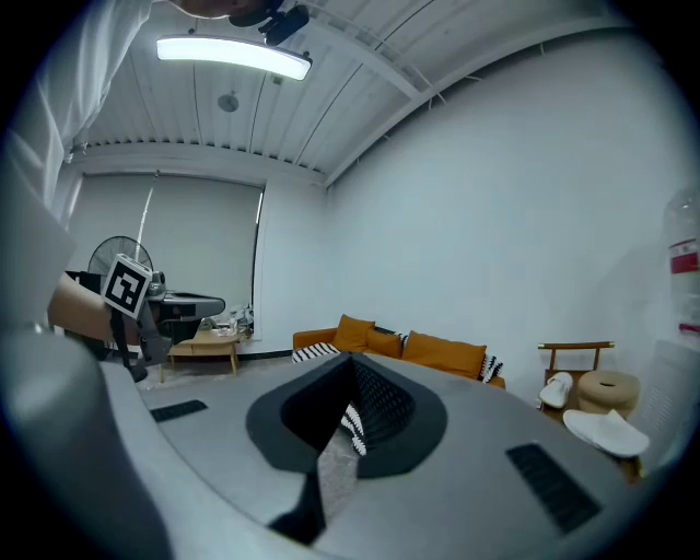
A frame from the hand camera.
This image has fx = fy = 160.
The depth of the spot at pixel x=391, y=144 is 1633 mm.
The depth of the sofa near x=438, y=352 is 903 mm.
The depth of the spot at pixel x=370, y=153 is 1945 mm.
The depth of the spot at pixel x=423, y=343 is 1021 mm.
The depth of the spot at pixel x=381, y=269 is 1644 mm.
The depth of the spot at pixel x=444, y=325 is 1066 mm.
